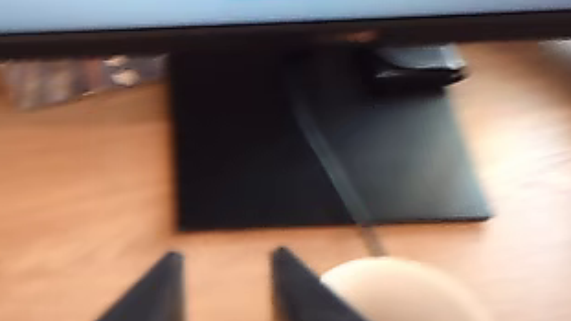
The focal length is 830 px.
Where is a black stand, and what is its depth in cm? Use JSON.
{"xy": [248, 167], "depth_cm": 51.8}
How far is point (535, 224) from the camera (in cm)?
49.1
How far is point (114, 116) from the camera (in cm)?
56.0
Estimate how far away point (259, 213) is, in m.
0.49
